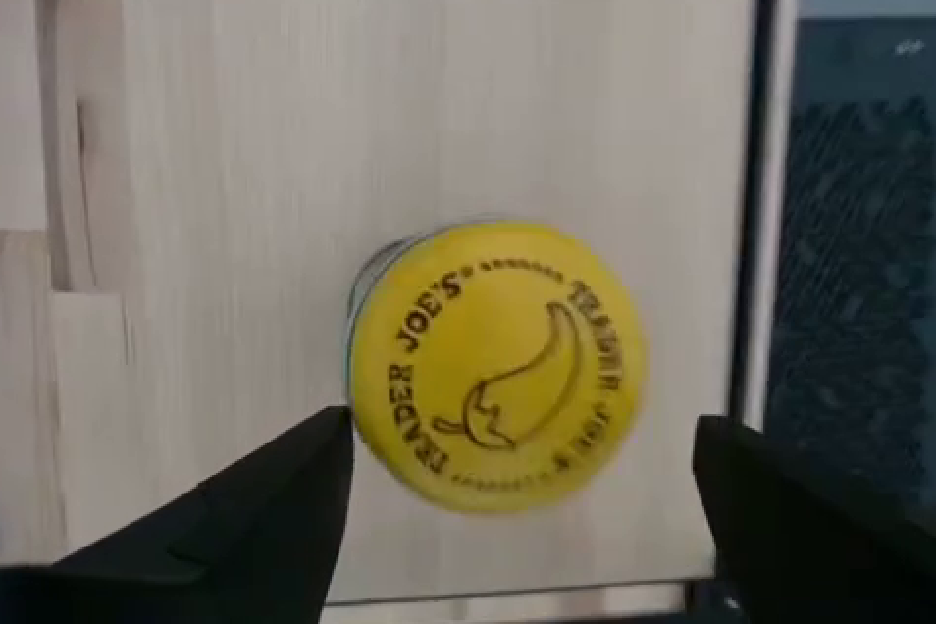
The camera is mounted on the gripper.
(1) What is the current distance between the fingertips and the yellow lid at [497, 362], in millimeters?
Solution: That's about 22mm.
